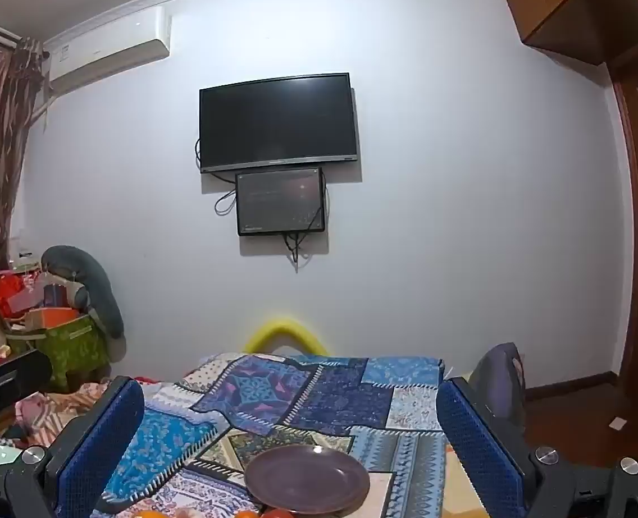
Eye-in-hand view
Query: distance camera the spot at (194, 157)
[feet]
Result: 5.2 feet.
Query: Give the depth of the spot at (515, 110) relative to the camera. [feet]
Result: 4.9 feet.
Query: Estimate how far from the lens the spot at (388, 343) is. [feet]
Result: 5.3 feet.
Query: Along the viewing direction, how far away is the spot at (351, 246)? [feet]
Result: 5.2 feet.
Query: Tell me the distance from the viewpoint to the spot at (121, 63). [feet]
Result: 5.0 feet.
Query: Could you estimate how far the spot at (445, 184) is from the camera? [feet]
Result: 5.1 feet.
